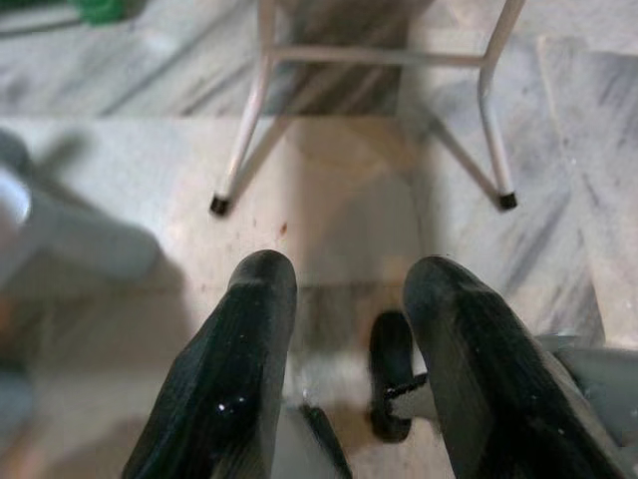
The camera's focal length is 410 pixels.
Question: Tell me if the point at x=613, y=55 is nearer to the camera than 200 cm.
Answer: Yes

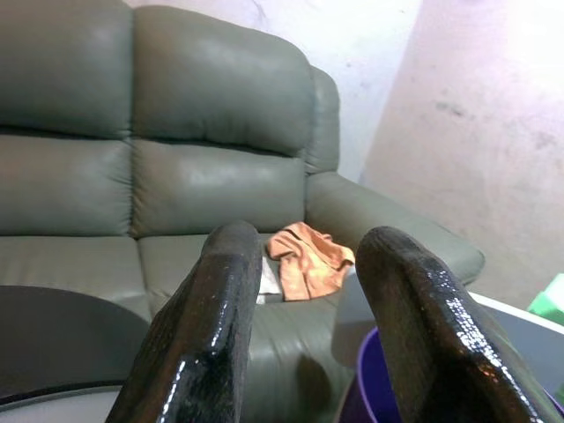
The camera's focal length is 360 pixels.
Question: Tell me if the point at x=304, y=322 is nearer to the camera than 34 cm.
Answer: No

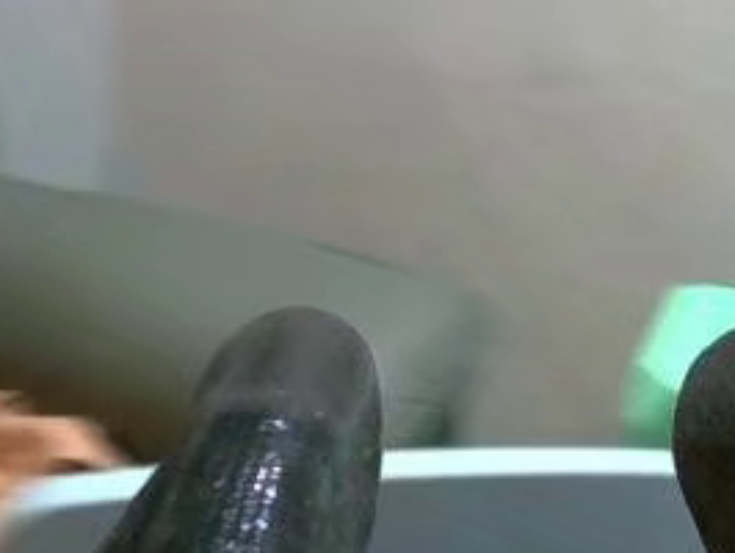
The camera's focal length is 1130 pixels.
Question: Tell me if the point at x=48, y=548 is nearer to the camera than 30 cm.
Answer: No

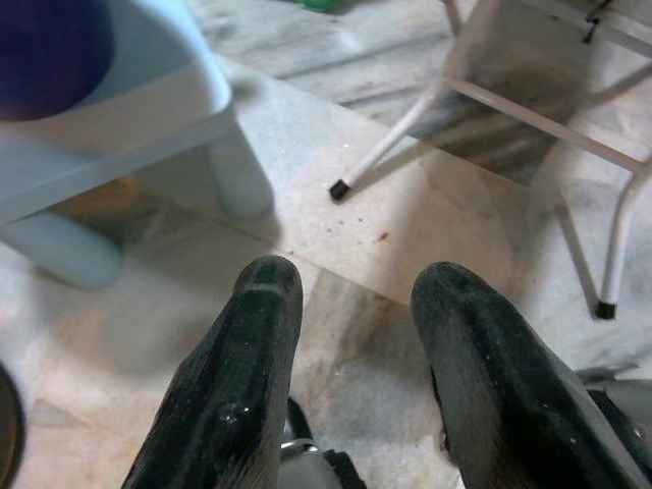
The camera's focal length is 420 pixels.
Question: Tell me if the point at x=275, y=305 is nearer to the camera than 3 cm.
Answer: No

